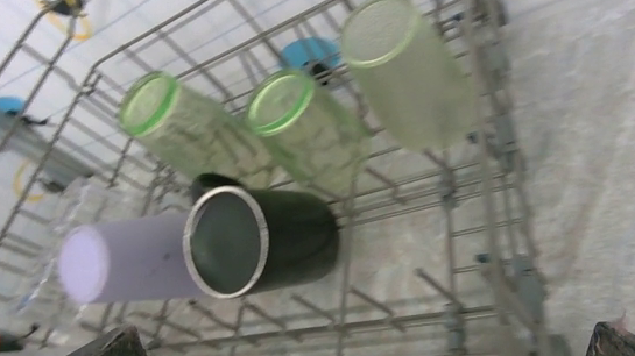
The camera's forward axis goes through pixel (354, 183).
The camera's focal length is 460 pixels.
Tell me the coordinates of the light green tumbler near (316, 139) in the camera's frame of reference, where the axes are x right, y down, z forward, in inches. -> (-1.2, -1.4, 14.5)
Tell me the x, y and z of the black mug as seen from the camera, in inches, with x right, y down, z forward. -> (-2.8, 1.6, 12.4)
